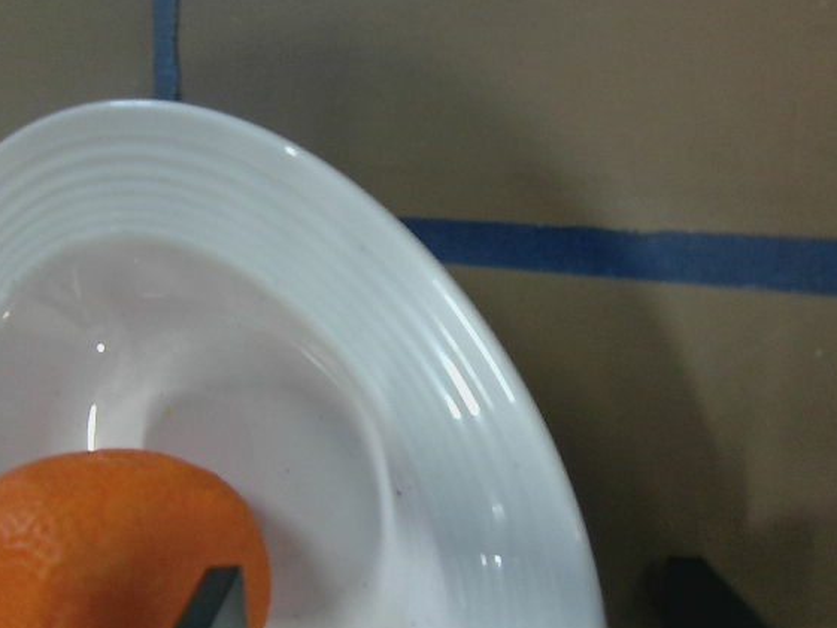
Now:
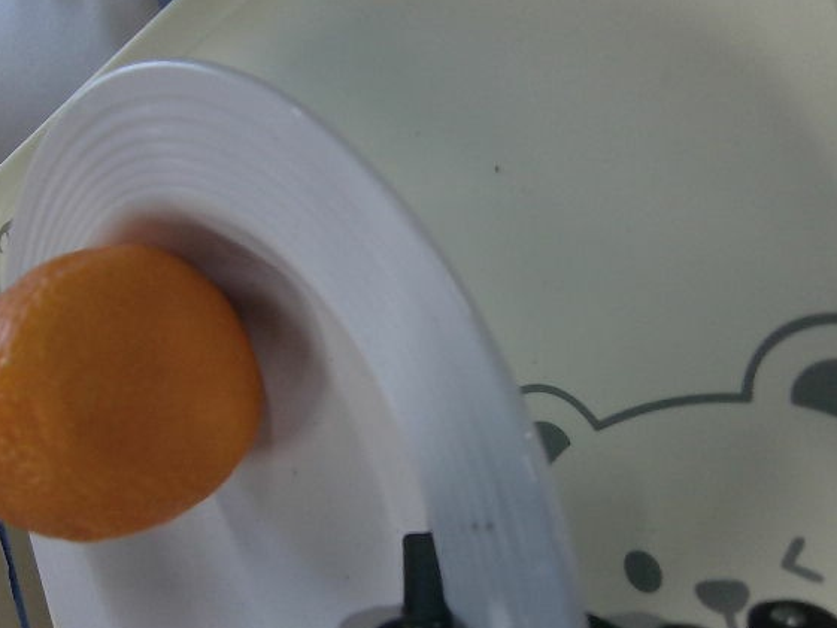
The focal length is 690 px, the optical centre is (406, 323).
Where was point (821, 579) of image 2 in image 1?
out of view
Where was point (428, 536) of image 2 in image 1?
moved
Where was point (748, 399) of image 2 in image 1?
out of view
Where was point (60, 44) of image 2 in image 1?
out of view
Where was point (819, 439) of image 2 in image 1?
out of view
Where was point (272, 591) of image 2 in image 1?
out of view
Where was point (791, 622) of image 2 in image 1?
on the gripper
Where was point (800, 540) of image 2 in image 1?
out of view
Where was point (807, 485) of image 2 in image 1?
out of view
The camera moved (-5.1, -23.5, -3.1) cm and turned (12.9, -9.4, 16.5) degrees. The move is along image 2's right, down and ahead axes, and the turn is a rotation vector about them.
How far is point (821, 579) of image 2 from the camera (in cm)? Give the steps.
In image 1: out of view, so can't triangulate
Estimated depth ≈ 14.7 cm
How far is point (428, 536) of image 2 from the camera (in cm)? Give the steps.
In image 1: it moved, so can't triangulate
Estimated depth ≈ 13.5 cm
